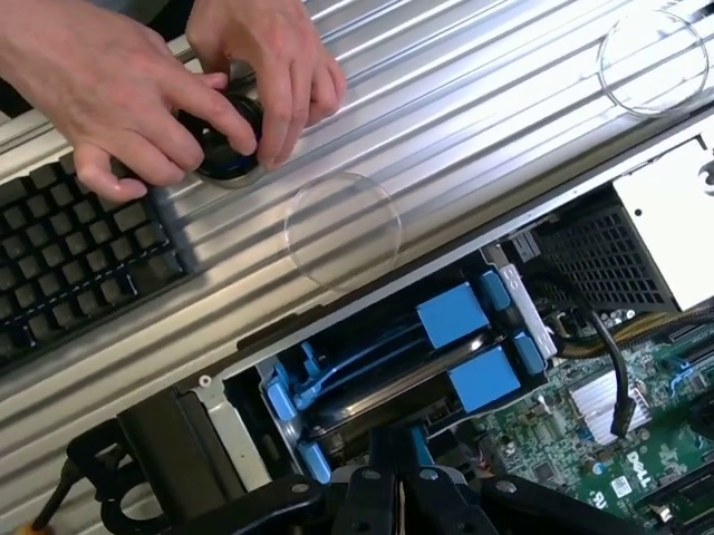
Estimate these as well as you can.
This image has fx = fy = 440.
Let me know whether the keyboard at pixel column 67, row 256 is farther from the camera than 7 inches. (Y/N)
Y
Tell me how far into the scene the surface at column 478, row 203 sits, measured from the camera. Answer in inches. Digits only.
14.2
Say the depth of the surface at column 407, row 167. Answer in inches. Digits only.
14.3
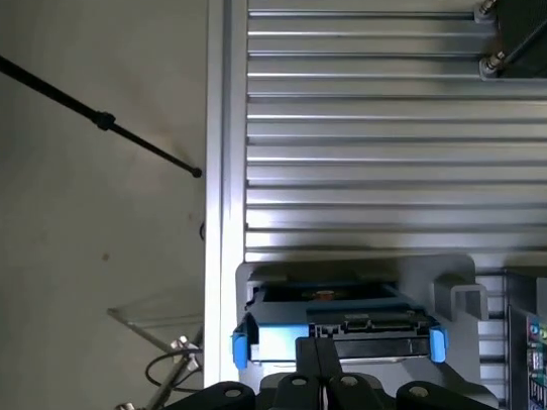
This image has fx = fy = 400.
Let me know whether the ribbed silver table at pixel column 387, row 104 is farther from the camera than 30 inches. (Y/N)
N
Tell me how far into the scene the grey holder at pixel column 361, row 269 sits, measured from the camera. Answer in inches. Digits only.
13.9
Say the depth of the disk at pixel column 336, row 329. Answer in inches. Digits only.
8.3
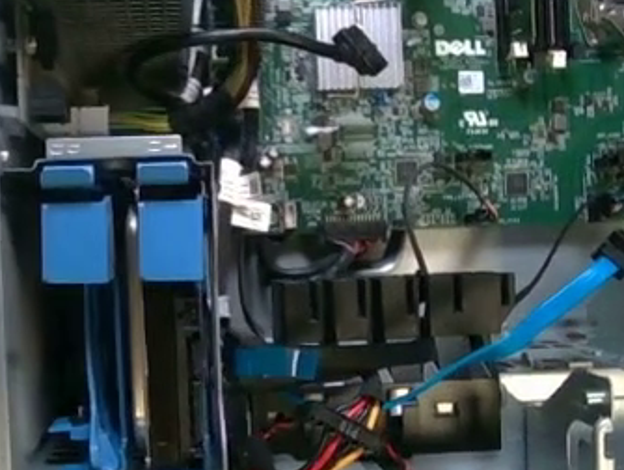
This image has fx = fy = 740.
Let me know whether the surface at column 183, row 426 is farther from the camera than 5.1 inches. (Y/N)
Y
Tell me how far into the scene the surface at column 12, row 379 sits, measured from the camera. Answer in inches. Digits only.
9.0
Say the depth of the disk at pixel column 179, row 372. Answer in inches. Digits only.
9.5
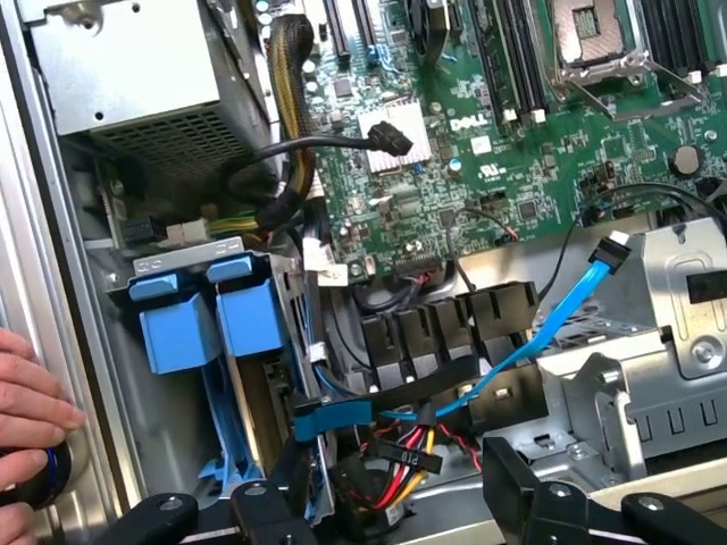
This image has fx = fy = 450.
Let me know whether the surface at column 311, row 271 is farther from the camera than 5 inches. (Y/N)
Y
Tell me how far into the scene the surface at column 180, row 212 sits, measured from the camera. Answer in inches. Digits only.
10.0
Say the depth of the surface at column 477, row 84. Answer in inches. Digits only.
12.8
